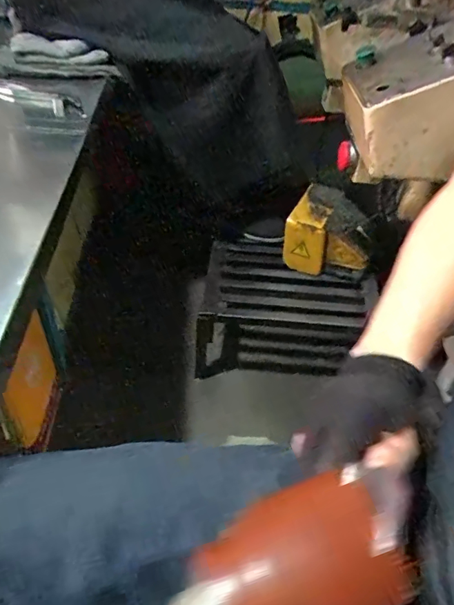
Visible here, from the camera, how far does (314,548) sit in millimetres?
190

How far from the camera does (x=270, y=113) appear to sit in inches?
58.64

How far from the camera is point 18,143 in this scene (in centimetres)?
80.1

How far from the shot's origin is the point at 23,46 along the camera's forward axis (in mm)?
941

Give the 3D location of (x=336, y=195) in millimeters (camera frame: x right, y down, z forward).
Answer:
(304, -297, 1293)

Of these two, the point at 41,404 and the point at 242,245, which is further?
the point at 242,245

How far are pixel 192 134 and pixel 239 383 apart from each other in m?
0.73

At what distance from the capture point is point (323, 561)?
18.6 centimetres

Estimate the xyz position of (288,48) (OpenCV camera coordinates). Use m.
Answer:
(0.222, -0.921, 1.695)

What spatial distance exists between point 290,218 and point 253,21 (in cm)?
88.7

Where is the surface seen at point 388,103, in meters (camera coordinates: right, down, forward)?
(0.262, -0.322, 0.758)

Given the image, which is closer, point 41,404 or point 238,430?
point 41,404

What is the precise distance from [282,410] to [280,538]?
119.1cm

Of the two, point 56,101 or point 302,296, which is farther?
point 302,296

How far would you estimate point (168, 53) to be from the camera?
110.9cm

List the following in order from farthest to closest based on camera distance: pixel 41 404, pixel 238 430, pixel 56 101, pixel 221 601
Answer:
1. pixel 238 430
2. pixel 41 404
3. pixel 56 101
4. pixel 221 601

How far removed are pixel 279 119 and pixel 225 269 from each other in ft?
1.99

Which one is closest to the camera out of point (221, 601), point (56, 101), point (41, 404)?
point (221, 601)

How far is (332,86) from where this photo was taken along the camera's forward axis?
1.28 metres

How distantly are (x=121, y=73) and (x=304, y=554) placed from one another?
106.5 cm

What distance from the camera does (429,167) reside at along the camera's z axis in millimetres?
844

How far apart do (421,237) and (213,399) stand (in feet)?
3.18

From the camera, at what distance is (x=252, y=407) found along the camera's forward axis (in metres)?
1.33
